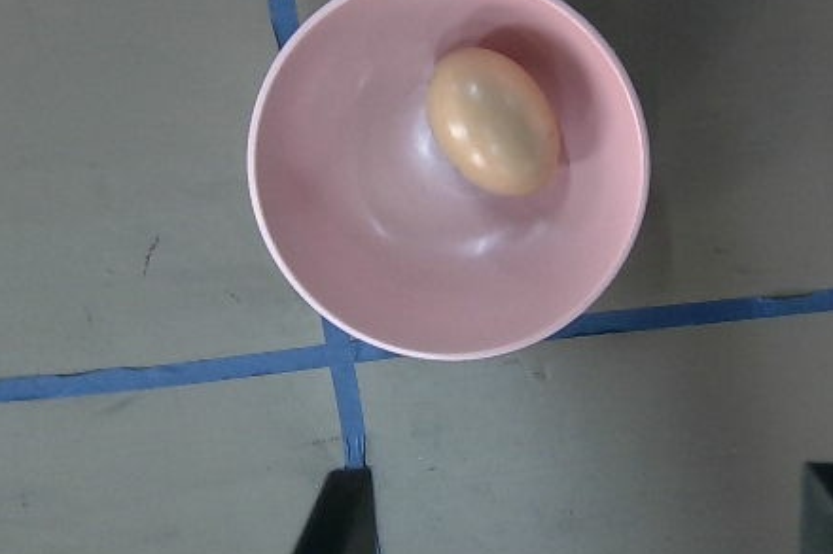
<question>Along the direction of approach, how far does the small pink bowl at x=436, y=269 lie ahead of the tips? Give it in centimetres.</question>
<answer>17.9 cm.</answer>
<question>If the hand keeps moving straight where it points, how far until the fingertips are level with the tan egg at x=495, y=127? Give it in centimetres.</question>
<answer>15.7 cm.</answer>
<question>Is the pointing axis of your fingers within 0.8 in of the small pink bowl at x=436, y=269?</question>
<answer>No.</answer>
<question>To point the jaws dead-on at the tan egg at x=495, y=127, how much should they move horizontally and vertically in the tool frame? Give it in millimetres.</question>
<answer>Left 21 mm, up 62 mm.</answer>
